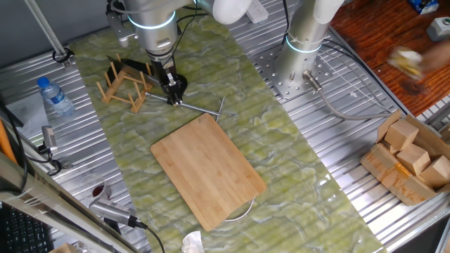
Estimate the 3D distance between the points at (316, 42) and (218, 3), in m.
0.54
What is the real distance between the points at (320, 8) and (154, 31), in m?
0.48
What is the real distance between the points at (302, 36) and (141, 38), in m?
0.54
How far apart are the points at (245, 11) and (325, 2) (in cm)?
33.4
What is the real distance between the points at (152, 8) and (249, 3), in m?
0.19
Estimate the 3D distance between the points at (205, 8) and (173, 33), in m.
0.12
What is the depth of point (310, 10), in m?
0.94
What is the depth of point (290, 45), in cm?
109.2
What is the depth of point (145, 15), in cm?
64.6
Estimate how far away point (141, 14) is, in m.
0.64
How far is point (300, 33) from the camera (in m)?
1.02
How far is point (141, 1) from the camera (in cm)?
61.3
